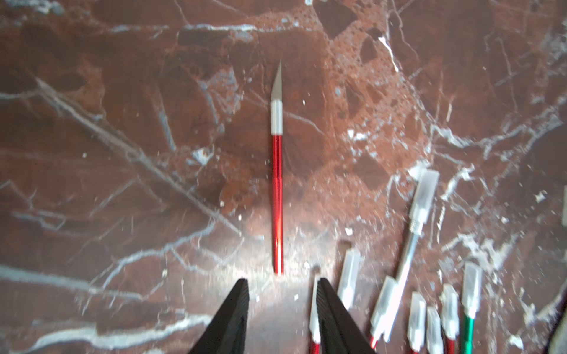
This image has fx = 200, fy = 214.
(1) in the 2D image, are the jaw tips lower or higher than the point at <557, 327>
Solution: Higher.
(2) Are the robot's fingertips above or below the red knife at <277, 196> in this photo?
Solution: Below.
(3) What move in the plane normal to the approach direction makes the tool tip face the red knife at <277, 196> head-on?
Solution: Left 0.3 centimetres, up 1.3 centimetres.
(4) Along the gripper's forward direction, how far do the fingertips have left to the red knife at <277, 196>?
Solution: Around 5.6 centimetres.
